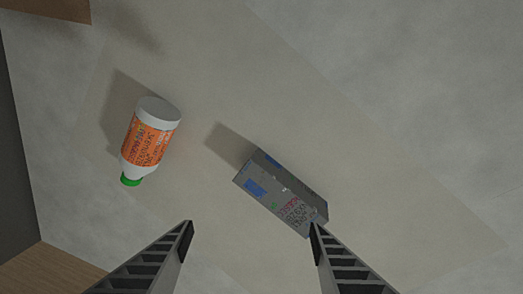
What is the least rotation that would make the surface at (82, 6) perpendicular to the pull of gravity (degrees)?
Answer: 90°.
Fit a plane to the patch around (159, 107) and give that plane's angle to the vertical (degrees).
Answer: 0°.
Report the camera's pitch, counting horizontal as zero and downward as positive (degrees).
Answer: 66°.
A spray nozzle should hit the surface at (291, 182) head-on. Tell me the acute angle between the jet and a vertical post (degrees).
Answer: 90°.
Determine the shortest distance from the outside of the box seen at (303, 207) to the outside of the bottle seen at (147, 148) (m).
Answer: 0.105 meters.
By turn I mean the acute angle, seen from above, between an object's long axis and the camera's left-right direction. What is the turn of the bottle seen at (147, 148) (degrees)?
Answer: 56°.
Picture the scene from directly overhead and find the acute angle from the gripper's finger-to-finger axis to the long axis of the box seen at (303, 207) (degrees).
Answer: 37°.
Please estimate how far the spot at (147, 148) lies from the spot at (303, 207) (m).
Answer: 0.218 meters.
